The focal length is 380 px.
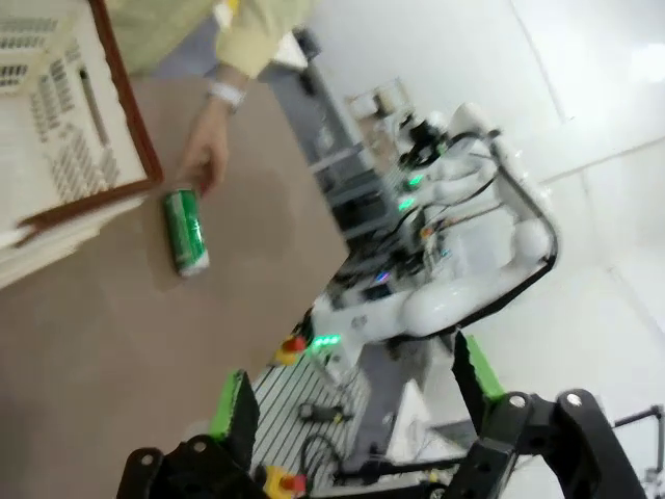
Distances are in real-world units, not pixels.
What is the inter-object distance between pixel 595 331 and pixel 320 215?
11.541 ft

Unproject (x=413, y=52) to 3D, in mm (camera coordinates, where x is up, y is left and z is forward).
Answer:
(2392, -943, 3907)

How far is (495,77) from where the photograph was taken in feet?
12.211

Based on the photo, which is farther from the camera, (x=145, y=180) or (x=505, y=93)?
(x=505, y=93)

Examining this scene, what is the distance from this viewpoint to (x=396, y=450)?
1.106 m

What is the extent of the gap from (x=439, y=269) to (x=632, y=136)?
3.229m

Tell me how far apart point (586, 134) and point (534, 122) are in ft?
2.264

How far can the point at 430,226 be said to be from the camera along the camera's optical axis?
3.119 meters

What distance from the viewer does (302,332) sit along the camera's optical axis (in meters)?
1.032

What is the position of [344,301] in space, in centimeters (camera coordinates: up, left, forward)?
(-37.5, -9.8, 310.3)

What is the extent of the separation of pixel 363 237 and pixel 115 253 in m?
2.590

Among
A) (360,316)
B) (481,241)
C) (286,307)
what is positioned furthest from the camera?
(481,241)

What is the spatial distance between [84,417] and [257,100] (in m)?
0.870

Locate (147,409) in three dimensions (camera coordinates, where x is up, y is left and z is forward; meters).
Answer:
(-0.202, 0.246, 0.431)

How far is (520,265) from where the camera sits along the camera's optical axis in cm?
82.8

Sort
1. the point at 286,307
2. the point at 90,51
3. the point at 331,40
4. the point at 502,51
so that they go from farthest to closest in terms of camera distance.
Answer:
the point at 331,40
the point at 502,51
the point at 286,307
the point at 90,51

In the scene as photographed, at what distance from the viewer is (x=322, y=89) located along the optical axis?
4414mm

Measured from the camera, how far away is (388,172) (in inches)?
108.41

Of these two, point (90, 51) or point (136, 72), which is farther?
point (136, 72)

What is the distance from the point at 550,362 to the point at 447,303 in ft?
10.197

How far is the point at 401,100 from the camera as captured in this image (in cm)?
271.9

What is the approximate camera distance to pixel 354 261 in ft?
9.936

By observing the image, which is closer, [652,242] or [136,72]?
[136,72]
